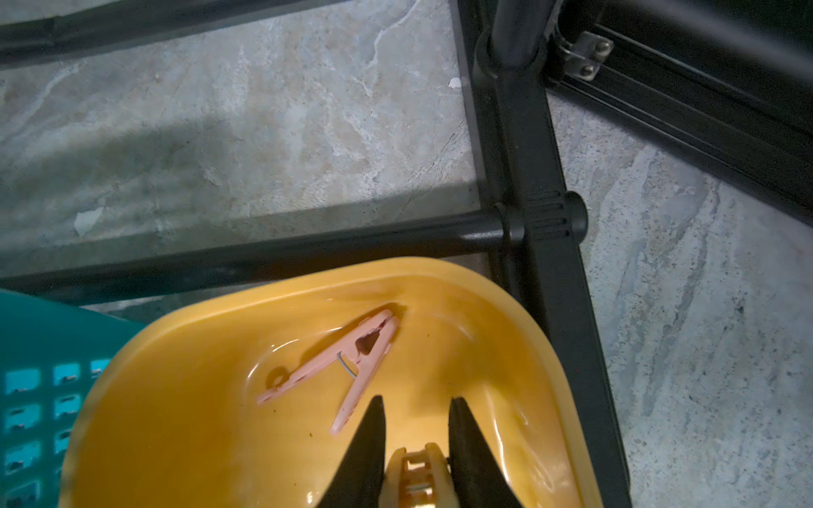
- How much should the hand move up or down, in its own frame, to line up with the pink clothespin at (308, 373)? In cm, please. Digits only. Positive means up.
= -2.8
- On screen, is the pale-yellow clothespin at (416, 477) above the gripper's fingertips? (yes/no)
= No
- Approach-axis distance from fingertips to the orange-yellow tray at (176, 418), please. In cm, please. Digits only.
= 1.6
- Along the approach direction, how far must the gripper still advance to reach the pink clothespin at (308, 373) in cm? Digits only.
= 4.0
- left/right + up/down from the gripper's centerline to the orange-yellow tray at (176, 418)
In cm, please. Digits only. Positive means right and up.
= [-10.3, -2.7]
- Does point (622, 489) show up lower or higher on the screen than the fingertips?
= Lower
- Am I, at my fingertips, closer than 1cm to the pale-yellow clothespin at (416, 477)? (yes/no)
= No
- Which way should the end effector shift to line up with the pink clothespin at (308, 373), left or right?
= left
